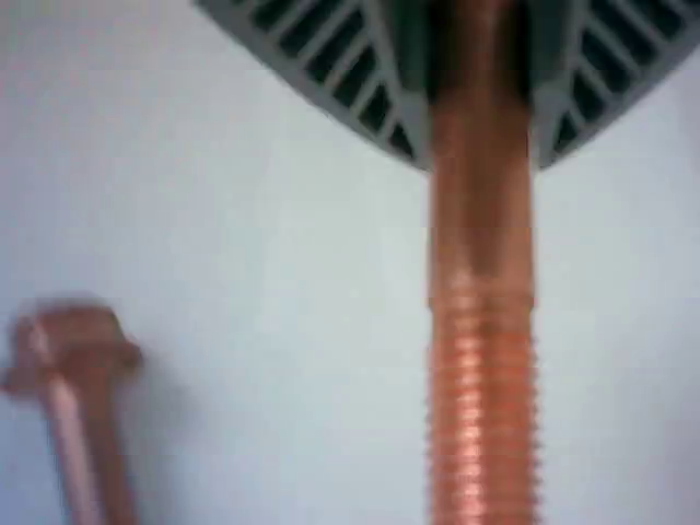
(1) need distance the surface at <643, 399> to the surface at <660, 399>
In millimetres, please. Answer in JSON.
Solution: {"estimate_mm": 7}
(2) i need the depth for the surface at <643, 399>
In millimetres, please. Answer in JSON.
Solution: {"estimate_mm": 216}
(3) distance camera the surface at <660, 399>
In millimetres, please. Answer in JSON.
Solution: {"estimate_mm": 215}
